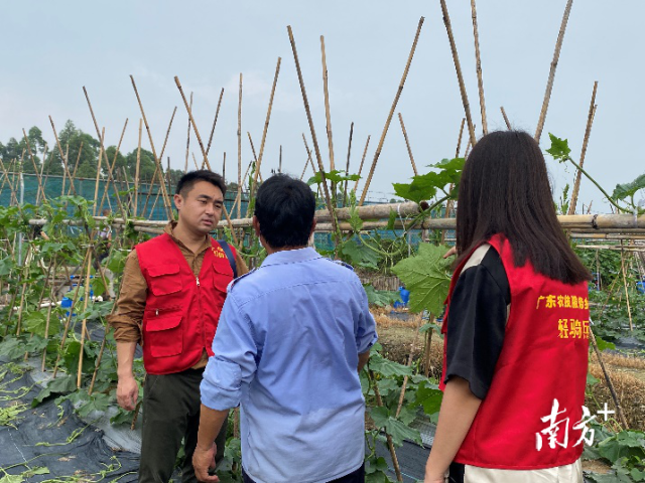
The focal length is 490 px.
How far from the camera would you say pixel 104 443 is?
11.2 feet

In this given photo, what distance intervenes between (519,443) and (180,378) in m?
1.61

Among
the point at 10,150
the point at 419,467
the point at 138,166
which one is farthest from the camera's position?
the point at 10,150

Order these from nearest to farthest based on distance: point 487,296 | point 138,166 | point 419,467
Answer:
point 487,296, point 419,467, point 138,166

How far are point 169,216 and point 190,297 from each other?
101 cm

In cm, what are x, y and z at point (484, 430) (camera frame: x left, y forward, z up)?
(-36, 108, -42)

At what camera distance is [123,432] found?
11.4 ft

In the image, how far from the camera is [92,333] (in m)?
6.77

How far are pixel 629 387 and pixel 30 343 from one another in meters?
5.86

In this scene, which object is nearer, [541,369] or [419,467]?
[541,369]

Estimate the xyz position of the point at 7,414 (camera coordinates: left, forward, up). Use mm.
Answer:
(2485, 3887, -1364)

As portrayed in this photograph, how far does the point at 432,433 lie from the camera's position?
330cm

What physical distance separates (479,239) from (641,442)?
2466 millimetres

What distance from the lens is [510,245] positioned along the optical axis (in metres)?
1.10

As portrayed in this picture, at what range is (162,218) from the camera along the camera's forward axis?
46.2 feet

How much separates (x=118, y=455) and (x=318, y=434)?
2456mm

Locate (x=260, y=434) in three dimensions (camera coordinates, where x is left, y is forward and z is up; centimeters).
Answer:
(18, 143, -56)

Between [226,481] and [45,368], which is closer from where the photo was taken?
[226,481]

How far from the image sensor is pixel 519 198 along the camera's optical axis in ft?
3.74

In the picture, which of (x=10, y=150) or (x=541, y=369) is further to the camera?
(x=10, y=150)

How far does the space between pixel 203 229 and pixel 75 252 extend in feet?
9.00

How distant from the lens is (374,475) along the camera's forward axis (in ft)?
7.35

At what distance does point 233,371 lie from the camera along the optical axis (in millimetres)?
1347
